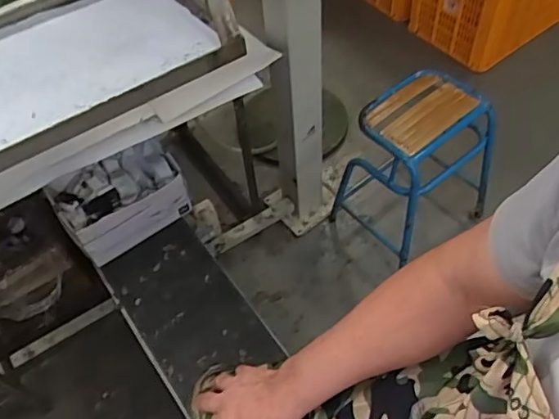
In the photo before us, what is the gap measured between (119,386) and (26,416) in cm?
24.1

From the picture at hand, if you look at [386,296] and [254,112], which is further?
[254,112]

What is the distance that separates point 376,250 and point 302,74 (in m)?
0.586

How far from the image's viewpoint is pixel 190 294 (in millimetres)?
1342

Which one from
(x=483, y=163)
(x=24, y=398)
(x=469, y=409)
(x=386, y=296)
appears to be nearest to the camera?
(x=469, y=409)

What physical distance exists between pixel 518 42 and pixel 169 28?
177.7cm

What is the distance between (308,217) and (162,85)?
113.1 centimetres

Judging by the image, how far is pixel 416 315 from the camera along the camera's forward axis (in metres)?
0.541

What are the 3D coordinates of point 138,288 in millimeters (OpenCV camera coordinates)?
(-340, 191, 1344)

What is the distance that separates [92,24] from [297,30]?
62.4 cm

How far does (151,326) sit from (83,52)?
726mm

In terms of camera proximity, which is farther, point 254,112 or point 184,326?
point 254,112

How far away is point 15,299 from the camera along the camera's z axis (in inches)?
59.08

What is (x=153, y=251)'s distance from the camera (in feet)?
4.576

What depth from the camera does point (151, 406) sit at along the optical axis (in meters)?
1.537

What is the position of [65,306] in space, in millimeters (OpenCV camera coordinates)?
(-616, 278, 1598)

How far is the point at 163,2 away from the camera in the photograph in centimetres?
86.0

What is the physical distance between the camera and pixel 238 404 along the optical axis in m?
0.645

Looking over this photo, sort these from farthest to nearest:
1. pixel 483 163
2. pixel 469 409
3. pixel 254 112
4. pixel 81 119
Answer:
pixel 254 112, pixel 483 163, pixel 81 119, pixel 469 409

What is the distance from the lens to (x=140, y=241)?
1398 mm

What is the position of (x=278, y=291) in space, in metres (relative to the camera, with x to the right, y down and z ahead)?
(-0.002, 0.247, 1.672)

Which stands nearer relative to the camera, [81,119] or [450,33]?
[81,119]

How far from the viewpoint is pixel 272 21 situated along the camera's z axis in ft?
4.159
